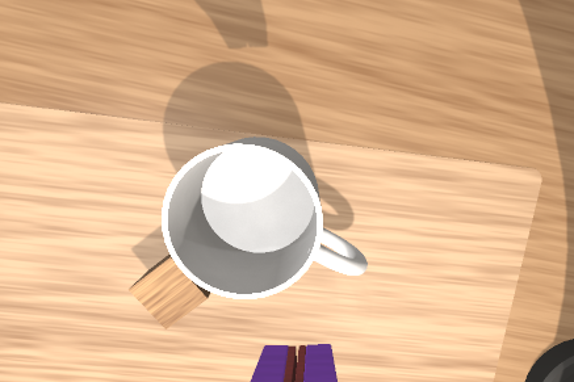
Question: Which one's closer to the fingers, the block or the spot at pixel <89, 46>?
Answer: the block

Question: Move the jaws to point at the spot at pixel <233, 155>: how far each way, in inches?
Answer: left by 2.1 inches and up by 1.2 inches

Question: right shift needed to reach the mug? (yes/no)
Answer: no

